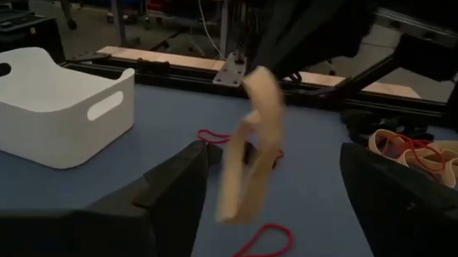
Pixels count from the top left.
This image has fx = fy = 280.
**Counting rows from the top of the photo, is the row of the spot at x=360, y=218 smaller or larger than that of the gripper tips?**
Larger.

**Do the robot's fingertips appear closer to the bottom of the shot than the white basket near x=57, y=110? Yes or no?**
Yes.

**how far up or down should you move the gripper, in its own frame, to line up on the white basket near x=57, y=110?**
Down by 39 millimetres.

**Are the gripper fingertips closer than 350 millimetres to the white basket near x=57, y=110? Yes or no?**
Yes.

